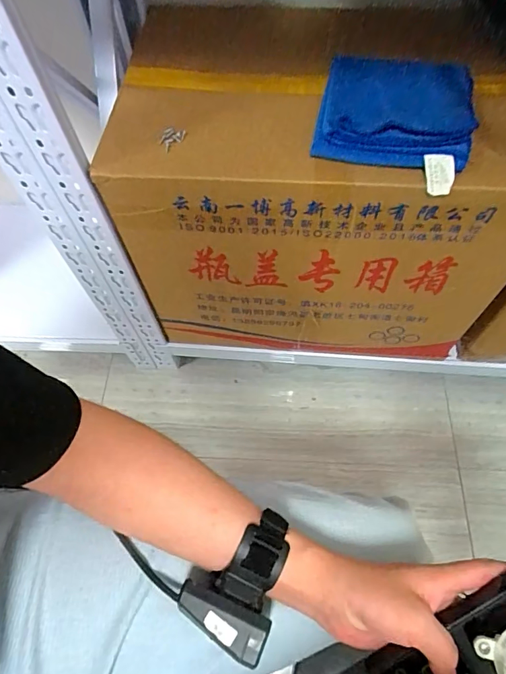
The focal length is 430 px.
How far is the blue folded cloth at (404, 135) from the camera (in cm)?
50.9
